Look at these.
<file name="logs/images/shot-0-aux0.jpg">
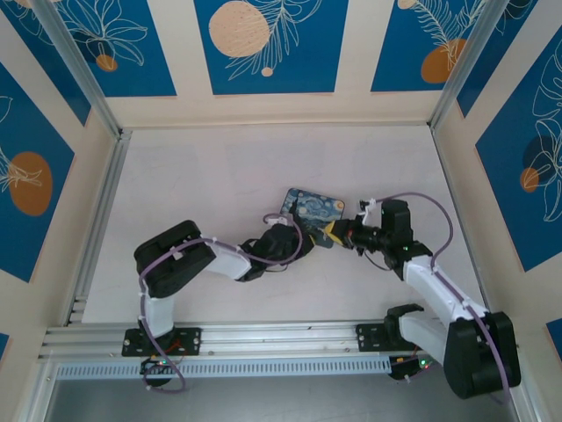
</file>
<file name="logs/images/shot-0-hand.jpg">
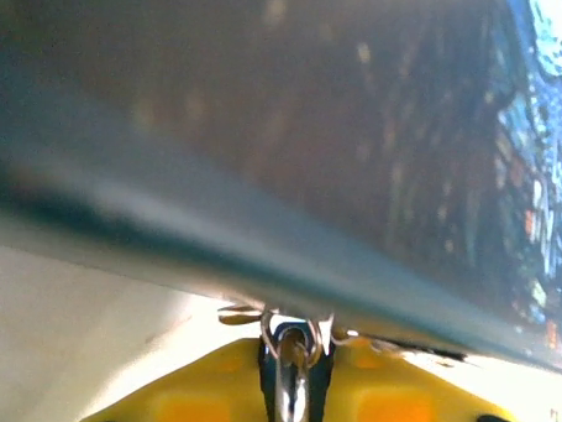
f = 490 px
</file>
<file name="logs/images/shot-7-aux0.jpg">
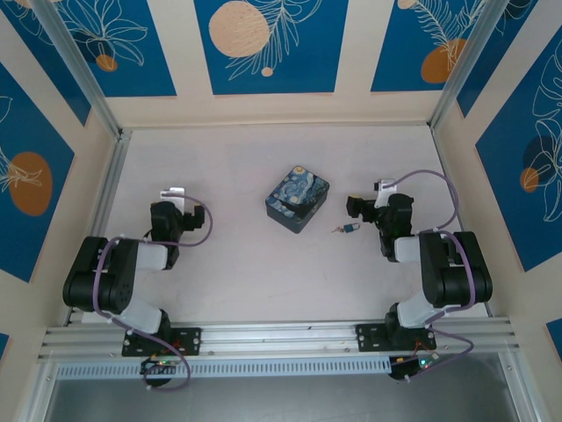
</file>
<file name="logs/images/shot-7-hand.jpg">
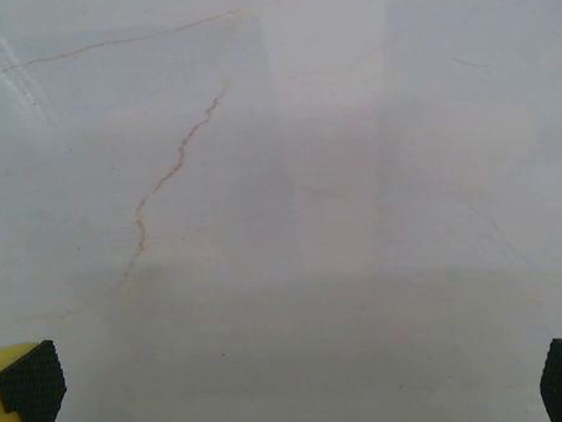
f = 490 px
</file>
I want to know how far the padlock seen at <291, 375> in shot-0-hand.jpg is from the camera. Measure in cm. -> 8 cm
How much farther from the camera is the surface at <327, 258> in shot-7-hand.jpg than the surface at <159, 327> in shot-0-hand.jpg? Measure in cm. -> 6 cm
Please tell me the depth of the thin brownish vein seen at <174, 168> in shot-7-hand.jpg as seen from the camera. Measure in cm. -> 20 cm
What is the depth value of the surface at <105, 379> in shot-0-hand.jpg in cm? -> 10 cm
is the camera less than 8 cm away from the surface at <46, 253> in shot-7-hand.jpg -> nope
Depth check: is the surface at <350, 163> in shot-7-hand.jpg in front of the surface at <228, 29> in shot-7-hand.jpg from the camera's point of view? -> yep
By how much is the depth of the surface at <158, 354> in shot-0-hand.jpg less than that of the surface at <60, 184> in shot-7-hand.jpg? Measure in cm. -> 10 cm
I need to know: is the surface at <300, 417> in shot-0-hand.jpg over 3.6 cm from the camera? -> yep
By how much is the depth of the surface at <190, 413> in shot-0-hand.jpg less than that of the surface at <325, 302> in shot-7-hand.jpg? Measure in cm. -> 9 cm
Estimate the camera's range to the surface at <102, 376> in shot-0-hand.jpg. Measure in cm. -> 10 cm
